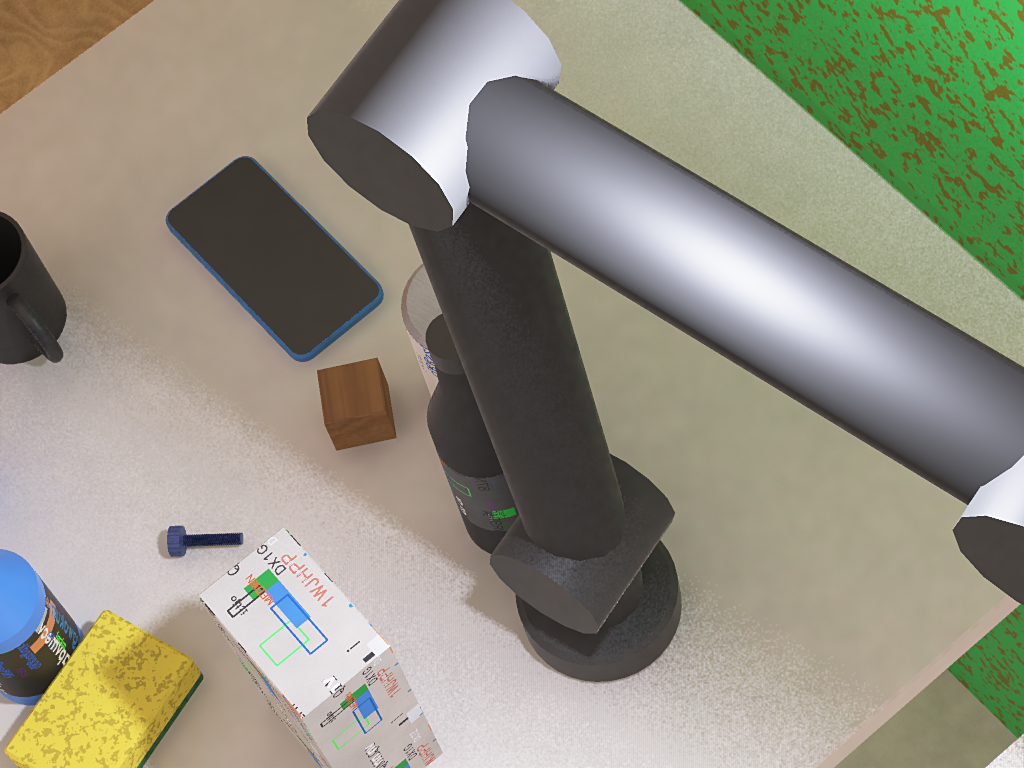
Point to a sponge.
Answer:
(107, 701)

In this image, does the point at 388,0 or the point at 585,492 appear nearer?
the point at 585,492

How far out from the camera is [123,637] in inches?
59.02

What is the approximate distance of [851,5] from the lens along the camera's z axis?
1601 millimetres

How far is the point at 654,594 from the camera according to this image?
146.0 cm

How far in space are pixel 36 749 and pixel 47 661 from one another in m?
0.052

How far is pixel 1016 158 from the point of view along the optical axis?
1.551 metres

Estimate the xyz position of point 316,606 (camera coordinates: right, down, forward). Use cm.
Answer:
(-10.5, 11.9, 133.3)

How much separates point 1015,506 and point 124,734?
0.707m

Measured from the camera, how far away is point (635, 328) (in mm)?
1583

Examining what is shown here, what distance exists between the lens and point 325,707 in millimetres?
1316

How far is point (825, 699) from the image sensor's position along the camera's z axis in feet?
4.767

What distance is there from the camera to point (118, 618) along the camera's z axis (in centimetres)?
150.6

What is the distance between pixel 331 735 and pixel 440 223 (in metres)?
0.416

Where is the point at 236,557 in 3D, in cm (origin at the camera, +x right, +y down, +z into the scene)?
(-17.1, 10.8, 154.8)

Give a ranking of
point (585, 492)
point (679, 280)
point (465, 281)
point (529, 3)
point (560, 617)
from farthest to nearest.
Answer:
point (529, 3)
point (560, 617)
point (585, 492)
point (465, 281)
point (679, 280)

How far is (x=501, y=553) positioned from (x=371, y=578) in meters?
0.171

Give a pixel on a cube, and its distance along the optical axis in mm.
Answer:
[356, 404], 1541 mm

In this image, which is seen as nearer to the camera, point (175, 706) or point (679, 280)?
point (679, 280)
